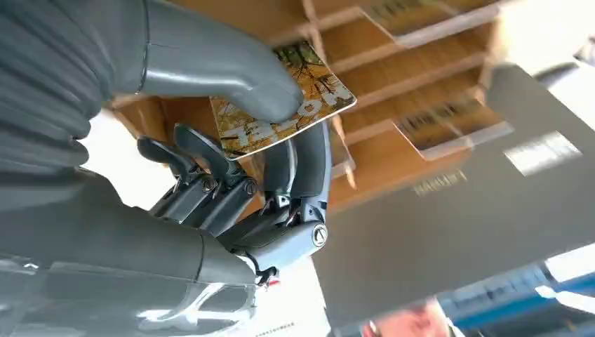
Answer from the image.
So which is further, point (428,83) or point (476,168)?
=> point (476,168)
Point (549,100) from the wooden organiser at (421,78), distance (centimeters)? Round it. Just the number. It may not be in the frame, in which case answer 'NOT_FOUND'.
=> 30
